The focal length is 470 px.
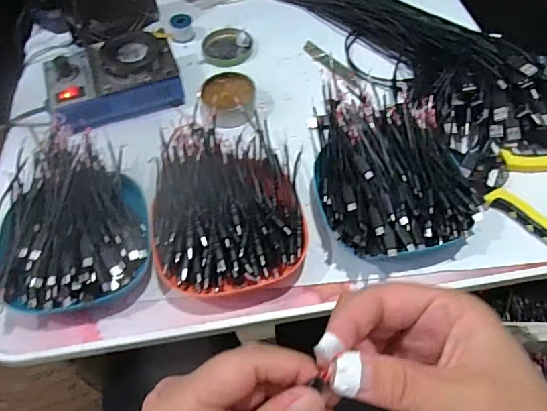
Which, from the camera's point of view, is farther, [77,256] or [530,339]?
[530,339]

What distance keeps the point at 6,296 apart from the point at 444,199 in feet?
1.257

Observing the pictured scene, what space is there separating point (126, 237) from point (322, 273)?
0.182m

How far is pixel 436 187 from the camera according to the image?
41.8cm

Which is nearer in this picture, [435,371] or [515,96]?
[435,371]

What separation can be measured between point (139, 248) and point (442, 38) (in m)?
0.414

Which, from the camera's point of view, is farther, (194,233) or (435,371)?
(194,233)

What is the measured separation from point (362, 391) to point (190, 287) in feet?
0.783

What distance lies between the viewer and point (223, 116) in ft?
1.679

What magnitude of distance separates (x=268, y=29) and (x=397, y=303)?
49.3 cm

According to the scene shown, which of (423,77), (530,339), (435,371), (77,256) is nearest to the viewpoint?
(435,371)

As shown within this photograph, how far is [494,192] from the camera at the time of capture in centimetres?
46.1

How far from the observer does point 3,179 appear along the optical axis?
46.8 cm

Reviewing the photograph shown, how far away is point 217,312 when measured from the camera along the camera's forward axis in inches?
16.01

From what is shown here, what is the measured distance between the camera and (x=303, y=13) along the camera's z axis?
633 mm

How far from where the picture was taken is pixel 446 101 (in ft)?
1.629

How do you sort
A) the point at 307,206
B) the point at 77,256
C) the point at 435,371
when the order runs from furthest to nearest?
the point at 307,206 > the point at 77,256 > the point at 435,371

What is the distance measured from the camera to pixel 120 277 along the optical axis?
0.402 m

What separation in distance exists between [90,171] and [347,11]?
0.398m

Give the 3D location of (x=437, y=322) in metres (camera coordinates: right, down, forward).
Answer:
(0.076, 0.054, 0.220)

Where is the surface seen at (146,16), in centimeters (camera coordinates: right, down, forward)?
(-17.5, -25.9, 63.4)

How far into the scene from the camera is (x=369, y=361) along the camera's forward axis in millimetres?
202

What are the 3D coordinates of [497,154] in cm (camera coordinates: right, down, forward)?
(23.0, -5.2, 48.8)
